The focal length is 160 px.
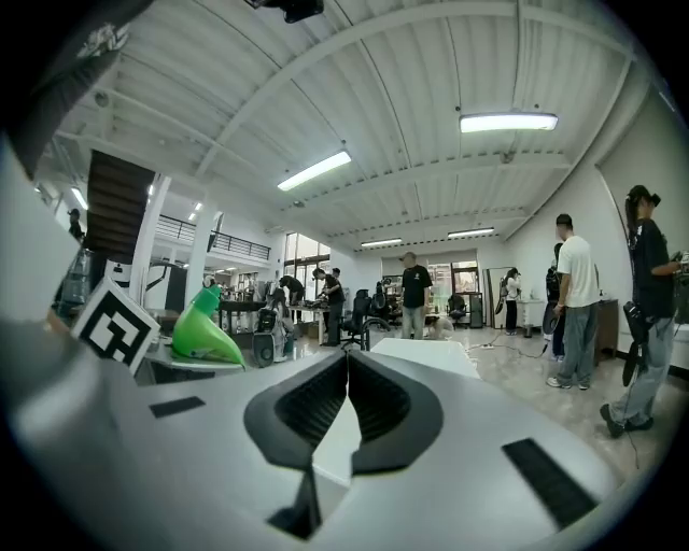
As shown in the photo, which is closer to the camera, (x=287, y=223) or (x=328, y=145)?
(x=328, y=145)

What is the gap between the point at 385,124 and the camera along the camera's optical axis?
1.49m

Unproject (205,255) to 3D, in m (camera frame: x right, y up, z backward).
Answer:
(-2.211, 0.229, -2.119)

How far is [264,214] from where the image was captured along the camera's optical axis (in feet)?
10.70

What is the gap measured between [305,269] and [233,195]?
355.6 cm

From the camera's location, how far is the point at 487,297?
4003mm

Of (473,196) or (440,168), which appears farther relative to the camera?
(473,196)

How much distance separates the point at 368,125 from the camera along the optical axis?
5.006 ft

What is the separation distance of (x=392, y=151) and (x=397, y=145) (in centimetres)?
11.5

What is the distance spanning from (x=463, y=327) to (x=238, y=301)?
581.4 cm

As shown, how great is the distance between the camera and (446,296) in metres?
4.67

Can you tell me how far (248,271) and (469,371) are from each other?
22.137 ft

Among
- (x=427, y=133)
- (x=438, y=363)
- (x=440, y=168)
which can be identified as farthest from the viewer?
(x=440, y=168)

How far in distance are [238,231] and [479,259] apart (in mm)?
8678

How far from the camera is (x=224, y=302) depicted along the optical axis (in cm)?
219.1

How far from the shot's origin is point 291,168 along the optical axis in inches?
88.69

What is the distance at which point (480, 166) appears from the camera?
1.64 meters

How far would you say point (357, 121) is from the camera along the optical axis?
1.48 metres

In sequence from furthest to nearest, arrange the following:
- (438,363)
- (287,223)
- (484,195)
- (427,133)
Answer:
(287,223) → (484,195) → (427,133) → (438,363)

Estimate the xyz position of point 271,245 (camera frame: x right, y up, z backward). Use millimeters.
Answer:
(-2876, 965, -6139)

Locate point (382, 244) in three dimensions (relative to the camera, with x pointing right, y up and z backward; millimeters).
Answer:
(1211, 783, -4914)

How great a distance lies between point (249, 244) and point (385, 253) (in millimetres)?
5200

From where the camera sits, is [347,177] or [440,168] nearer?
[440,168]
